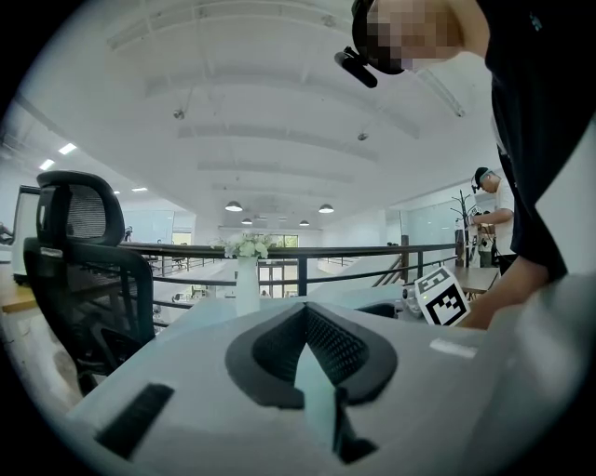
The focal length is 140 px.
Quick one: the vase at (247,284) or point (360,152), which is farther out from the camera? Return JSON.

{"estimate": "point (360,152)"}

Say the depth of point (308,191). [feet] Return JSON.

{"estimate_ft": 18.2}

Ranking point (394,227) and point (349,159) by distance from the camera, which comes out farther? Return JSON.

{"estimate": "point (394,227)"}

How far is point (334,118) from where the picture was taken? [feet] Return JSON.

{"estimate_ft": 8.2}

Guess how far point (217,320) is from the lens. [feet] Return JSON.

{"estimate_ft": 1.4}

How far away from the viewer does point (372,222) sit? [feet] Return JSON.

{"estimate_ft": 14.7}

